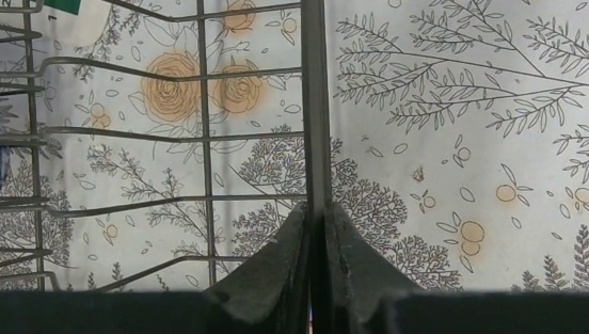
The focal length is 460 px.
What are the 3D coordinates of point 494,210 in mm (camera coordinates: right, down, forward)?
(95, 21, 214)

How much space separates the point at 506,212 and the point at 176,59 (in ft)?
0.63

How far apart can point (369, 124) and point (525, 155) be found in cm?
7.5

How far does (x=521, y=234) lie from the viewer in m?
0.21

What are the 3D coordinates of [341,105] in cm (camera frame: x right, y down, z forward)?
(2.5, -3.2, 23.5)

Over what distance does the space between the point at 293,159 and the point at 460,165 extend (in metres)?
0.08

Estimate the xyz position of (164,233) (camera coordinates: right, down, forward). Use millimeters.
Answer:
(-74, 38, 269)

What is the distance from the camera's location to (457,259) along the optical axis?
0.720 feet

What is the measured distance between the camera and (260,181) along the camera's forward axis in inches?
9.82

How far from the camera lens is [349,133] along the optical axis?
23.4 cm

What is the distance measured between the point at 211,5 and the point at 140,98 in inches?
2.66

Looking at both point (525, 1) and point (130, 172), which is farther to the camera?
point (130, 172)

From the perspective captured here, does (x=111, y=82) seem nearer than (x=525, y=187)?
No

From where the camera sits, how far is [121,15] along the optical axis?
0.27 metres

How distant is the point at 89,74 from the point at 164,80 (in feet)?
0.17

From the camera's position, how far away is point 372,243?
0.23 meters

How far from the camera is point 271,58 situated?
245mm

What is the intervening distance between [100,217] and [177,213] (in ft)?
0.17

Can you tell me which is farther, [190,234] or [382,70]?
[190,234]

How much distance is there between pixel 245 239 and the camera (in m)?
0.25

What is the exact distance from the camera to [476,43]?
0.700ft
